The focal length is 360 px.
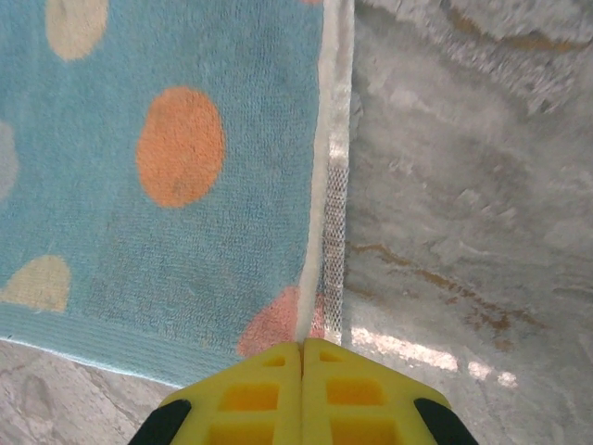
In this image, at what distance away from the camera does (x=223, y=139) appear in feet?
0.461

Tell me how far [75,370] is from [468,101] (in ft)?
0.768

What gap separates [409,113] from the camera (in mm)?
113

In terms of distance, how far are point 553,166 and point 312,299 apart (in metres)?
0.083

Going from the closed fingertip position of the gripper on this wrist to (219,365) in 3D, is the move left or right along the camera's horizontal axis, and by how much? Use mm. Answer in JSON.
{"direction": "left", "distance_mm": 32}

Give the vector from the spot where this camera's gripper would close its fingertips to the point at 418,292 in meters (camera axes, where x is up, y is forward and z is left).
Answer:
(0.013, 0.025, -0.038)

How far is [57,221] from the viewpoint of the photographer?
0.178 meters

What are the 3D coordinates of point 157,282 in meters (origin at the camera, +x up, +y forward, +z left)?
(-0.025, 0.155, 0.060)

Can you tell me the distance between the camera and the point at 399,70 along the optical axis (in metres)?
0.113

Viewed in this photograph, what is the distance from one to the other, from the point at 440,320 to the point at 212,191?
9.6 centimetres

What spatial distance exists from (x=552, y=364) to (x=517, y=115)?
0.073 m

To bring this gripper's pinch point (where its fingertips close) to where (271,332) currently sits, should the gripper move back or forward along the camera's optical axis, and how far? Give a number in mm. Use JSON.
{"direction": "forward", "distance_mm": 40}

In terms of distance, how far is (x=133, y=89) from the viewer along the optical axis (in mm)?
155

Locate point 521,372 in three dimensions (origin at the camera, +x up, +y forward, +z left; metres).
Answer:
(-0.045, 0.108, -0.067)

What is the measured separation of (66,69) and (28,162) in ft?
0.177

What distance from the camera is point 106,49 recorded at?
0.158 m

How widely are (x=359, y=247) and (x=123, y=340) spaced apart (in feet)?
0.368

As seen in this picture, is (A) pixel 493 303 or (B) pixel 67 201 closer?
(A) pixel 493 303

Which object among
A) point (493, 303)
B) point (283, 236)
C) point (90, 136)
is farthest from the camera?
point (90, 136)

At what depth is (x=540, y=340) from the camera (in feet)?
0.345

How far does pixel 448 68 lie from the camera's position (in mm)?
107

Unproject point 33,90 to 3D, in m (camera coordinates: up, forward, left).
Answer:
(0.067, 0.180, 0.133)

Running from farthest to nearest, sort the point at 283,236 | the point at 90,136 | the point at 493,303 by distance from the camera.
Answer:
the point at 90,136
the point at 283,236
the point at 493,303

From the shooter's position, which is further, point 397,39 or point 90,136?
point 90,136

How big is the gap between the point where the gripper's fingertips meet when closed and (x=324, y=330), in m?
0.036

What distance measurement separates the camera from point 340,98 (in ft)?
0.398

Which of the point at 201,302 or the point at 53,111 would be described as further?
the point at 53,111
